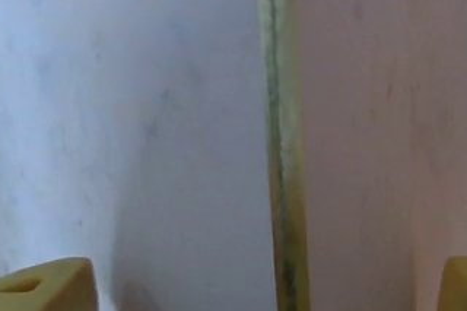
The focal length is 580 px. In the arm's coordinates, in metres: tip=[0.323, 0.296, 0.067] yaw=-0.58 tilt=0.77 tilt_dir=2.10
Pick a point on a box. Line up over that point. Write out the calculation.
Box: pixel (79, 51)
Spot straight below the gripper: (269, 284)
Offset right in the picture: about -0.022 m
Offset up in the picture: about 0.038 m
Picture right, in the arm's axes = (cos(yaw), sin(yaw)) = (cos(-0.58), sin(-0.58)) = (0.836, -0.548)
Picture up, in the arm's axes = (-sin(yaw), cos(yaw)) = (0.548, 0.836)
Move = offset right * picture right + offset up * picture up = -0.022 * (0.836, -0.548) + 0.038 * (0.548, 0.836) = (0.002, 0.044) m
Target = tip + move = (0.323, 0.296) + (0.002, 0.044) = (0.325, 0.340) m
Distance to move = sqrt(0.002^2 + 0.044^2) = 0.044 m
Lined up to begin with (within 0.02 m)? 0.044 >= 0.02, so no
